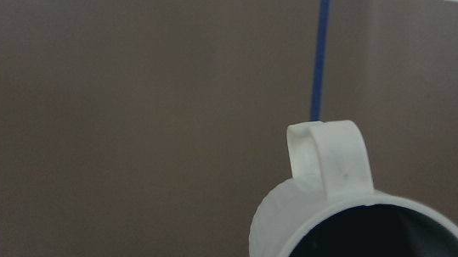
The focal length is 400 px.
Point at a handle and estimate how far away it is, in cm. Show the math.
Position in the image: (329, 150)
Endpoints: (324, 123), (334, 197)
Apparent size = sqrt((334 - 324)**2 + (197 - 123)**2) = 75 px
True size ~ 3.3 cm
Depth = focal length * true size / apparent size = 400 * 3.3 / 75 = 17.6 cm
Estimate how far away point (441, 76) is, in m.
0.43
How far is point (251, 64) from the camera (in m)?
0.44
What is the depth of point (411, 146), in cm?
42.0
